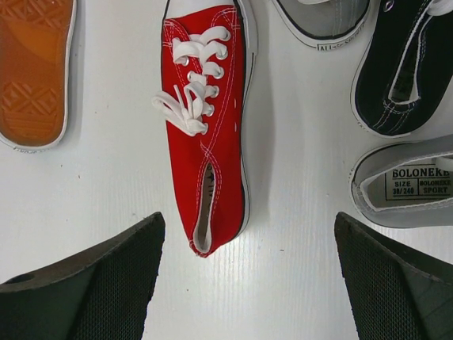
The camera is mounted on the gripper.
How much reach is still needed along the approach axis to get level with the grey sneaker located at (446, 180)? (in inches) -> About 2.6 in.
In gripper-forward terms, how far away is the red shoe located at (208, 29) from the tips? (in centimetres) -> About 17.0 cm.
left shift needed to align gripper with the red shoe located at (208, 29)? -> yes
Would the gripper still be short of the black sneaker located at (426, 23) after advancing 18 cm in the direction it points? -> no
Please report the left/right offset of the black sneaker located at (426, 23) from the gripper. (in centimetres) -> Maybe 11.5 cm to the right.
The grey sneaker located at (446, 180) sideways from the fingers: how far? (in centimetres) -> Something like 14.8 cm to the right.
